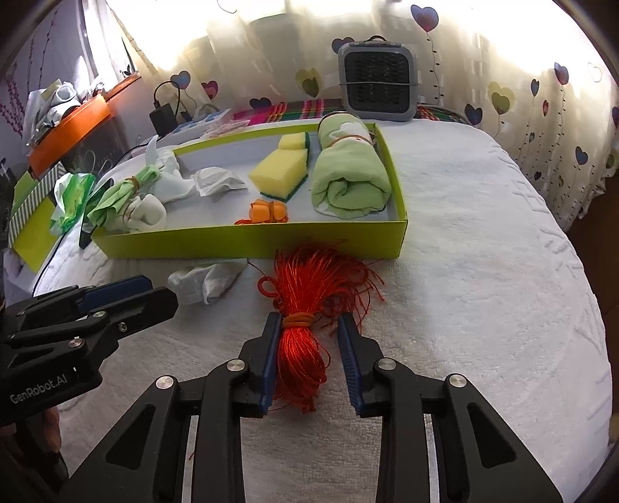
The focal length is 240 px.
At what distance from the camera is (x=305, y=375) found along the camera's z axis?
0.090m

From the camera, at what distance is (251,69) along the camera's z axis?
35.5cm

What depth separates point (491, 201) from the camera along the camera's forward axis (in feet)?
0.554

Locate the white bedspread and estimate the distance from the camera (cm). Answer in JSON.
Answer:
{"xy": [484, 271], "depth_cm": 13.0}

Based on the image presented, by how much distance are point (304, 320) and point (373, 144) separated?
0.177m

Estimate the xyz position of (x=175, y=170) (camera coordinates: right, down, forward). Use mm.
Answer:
(-141, -95, 212)

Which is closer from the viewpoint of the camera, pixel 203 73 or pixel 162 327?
pixel 162 327

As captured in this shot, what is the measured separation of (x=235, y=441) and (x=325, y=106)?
48.5 centimetres

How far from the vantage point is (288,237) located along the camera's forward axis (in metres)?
0.136

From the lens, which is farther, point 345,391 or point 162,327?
point 162,327

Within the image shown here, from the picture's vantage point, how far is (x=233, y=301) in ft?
0.476

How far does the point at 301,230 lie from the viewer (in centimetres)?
13.0

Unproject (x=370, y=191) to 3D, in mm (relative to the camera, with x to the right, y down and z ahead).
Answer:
(41, -44, 147)

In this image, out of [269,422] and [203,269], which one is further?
[203,269]

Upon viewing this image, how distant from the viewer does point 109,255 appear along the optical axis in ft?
0.603

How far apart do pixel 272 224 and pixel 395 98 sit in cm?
29.5

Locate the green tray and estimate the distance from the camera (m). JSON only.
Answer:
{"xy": [248, 244], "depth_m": 0.145}

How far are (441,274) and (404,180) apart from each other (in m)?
0.100

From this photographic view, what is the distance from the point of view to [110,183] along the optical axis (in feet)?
0.966
